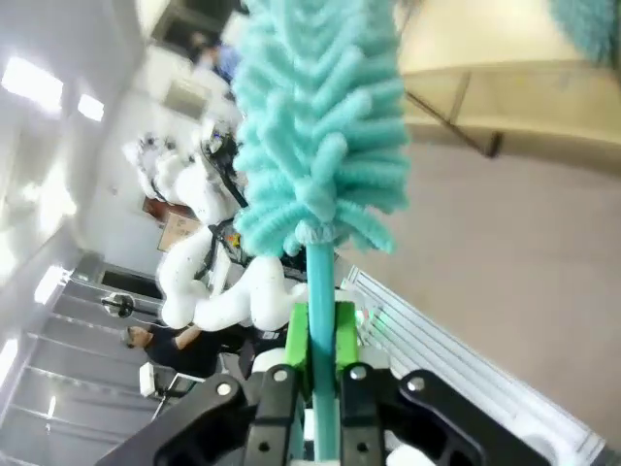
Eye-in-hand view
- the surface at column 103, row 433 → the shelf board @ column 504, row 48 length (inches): 148.4
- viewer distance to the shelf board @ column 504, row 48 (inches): 13.4
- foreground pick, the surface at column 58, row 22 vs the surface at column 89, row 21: surface at column 58, row 22
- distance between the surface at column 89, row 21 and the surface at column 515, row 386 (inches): 151.0
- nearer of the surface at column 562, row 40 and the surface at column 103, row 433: surface at column 562, row 40
